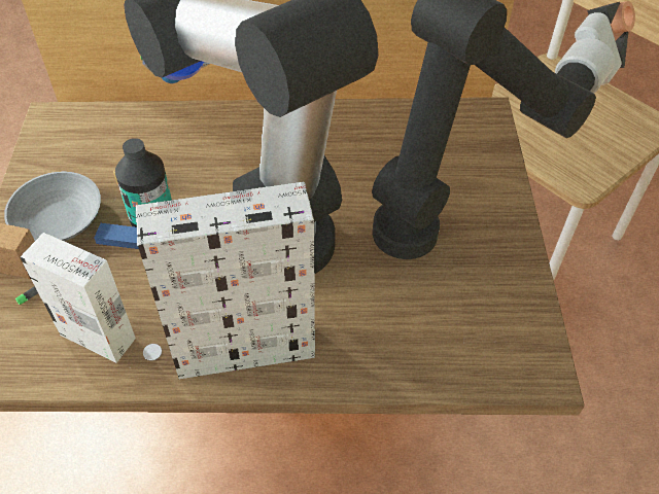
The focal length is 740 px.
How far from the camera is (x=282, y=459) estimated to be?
1.857m

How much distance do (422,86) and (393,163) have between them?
14.5 cm

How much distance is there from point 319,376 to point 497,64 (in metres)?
0.449

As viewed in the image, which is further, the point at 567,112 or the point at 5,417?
the point at 5,417

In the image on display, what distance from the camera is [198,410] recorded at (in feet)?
3.117

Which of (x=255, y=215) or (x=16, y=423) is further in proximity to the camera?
(x=16, y=423)

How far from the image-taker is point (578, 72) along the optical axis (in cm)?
112.5

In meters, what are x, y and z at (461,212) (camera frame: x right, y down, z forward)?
(0.201, -0.052, 1.139)

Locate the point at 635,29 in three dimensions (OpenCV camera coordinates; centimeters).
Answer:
(76.3, -54.3, 189.2)

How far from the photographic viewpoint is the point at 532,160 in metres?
1.874

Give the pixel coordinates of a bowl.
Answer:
(54,205)

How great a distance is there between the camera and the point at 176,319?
84.8 centimetres

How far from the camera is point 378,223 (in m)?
1.077

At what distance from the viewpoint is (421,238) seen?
3.481ft

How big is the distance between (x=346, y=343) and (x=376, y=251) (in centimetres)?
16.3

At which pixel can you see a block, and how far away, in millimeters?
[116, 236], 1084 millimeters

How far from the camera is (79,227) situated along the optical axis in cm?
110.3

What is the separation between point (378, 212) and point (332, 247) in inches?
3.57

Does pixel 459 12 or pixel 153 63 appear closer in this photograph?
pixel 459 12
